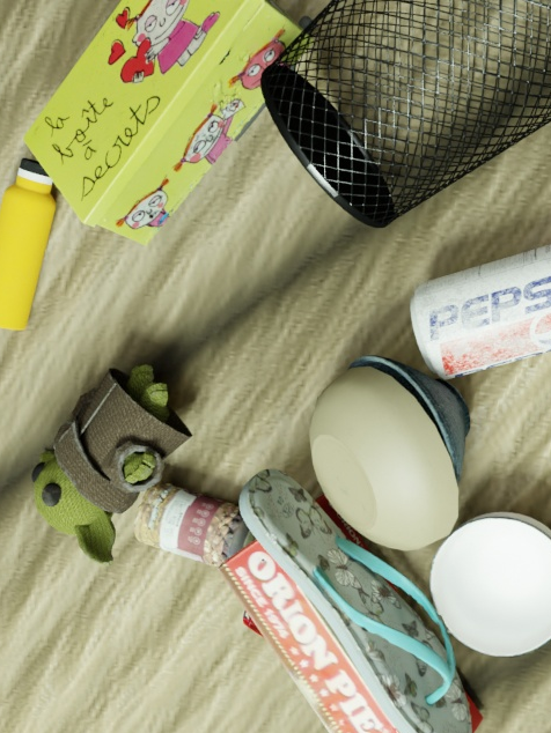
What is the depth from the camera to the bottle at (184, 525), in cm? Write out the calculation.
Edges: (138, 509), (247, 541)
True span parallel to the image plane ≈ 9.8 cm
Span in pixels = √((247 − 138)² + (541 − 509)²) = 114 px
Focal length ≈ 1060 px
Distance = focal length × true span ÷ span in pixels = 1060 × 9.8 ÷ 114 = 91.1 cm
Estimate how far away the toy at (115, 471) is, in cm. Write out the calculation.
Edges: (150, 366), (50, 526)
True span parallel to the image plane ≈ 15.8 cm
Span in pixels = √((150 − 50)² + (526 − 366)²) = 189 px
Distance = focal length × true span ÷ span in pixels = 1060 × 15.8 ÷ 189 = 88.6 cm
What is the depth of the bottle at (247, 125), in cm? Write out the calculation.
Edges: (308, 16), (239, 139)
True span parallel to the image plane ≈ 11.4 cm
Span in pixels = √((308 − 239)² + (139 − 16)²) = 141 px
Distance = focal length × true span ÷ span in pixels = 1060 × 11.4 ÷ 141 = 85.7 cm
